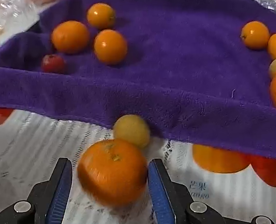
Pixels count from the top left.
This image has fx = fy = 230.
What depth does the camera see the orange located at column 112, row 177 at?
11.3 cm or so.
Checking: how far is the small yellow fruit located at column 131, row 131 from the purple towel located at column 177, row 49?
12.2 cm
Which has the larger distance to the camera, the purple towel located at column 177, row 49 or the small yellow fruit located at column 131, row 131?
I'd go with the purple towel.
Guess how far the small red fruit located at column 53, row 62 is from the lens.
Approximately 19.8 cm.
